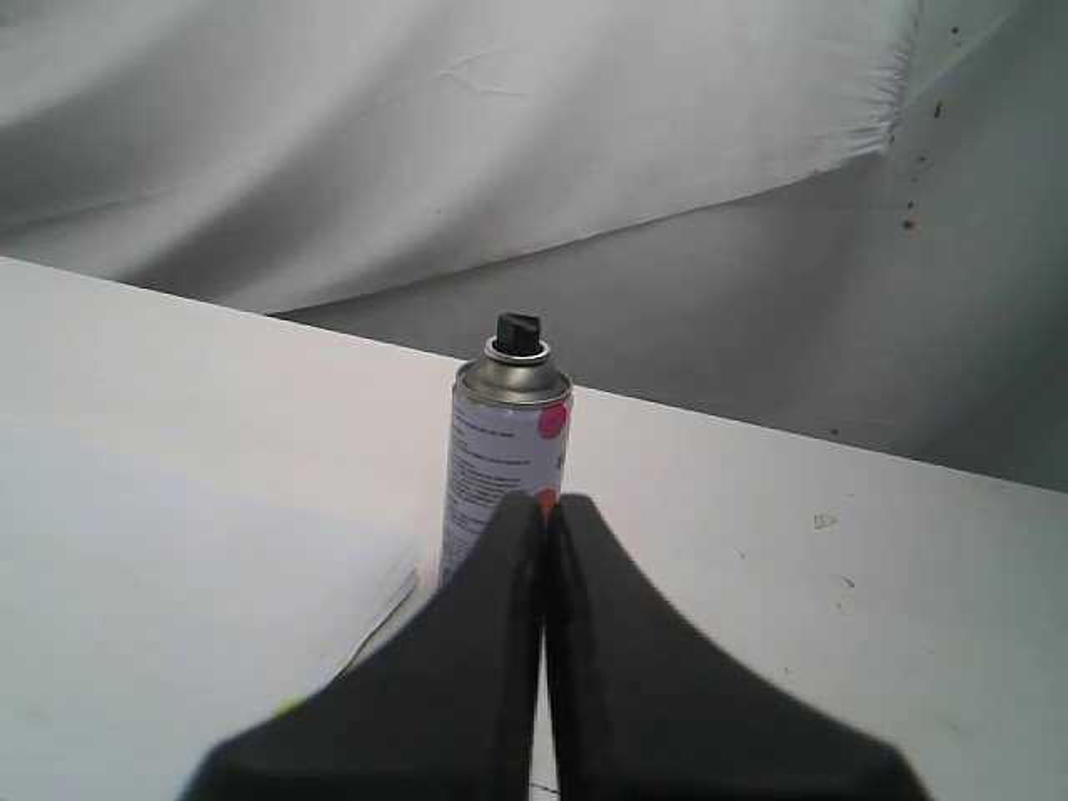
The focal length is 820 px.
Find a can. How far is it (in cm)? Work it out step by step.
Pixel: (498, 459)
Edge pixels: (449, 448), (564, 456)
Apparent size = √((564 − 449)² + (456 − 448)²) = 115 px
Real size ≈ 5.7 cm
Distance from the camera = focal length × real size ÷ apparent size = 820 × 5.7 ÷ 115 = 40.6 cm
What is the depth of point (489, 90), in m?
0.94
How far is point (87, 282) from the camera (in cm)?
85.5
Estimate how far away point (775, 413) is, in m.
1.00
